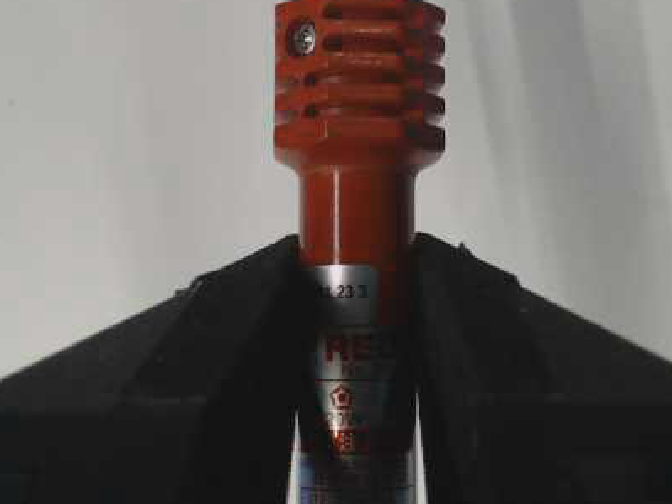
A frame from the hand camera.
### For my depth test, please say which of the spot at pixel (113, 241) and the spot at pixel (349, 273) is the farther object.
the spot at pixel (113, 241)

### What's the camera depth reading for the spot at pixel (457, 214)? Answer in metres.
0.215 metres

### Estimate depth: the spot at pixel (150, 375). Answer in metres.
0.093 metres

### In this image, which is closer: the spot at pixel (521, 309) or the spot at pixel (364, 122)?
the spot at pixel (521, 309)

### What's the camera depth reading for the spot at pixel (403, 2)? Answer in metres.
0.150 metres

### What distance is there between the spot at pixel (364, 122) and the spot at pixel (113, 241)? Answer in metres.
0.088 metres

